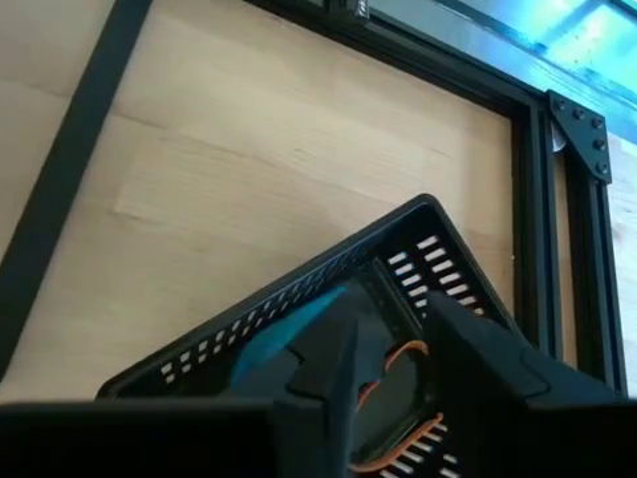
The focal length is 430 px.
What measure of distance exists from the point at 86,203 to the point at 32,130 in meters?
0.041

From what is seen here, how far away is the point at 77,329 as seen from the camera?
183mm

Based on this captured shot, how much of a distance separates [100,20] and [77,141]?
70mm

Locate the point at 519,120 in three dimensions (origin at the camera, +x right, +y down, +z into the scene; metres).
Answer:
(0.150, -0.088, 0.307)

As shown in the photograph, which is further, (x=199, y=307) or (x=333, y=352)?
(x=199, y=307)

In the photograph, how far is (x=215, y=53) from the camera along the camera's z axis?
0.796ft

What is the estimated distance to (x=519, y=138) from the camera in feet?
0.993

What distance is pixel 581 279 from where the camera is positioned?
28.1 centimetres

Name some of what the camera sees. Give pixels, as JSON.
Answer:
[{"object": "small black basket", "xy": [398, 229]}]

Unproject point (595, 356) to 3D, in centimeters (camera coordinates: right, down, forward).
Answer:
(17.7, 7.5, 26.0)

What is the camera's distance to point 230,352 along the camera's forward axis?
7.69 inches

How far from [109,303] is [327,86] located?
0.169 metres

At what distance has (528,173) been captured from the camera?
287mm

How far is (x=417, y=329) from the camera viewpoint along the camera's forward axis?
23.2 centimetres

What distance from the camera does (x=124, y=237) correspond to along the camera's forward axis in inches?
7.85

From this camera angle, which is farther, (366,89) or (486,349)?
(366,89)

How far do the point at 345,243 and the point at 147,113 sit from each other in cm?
12.2
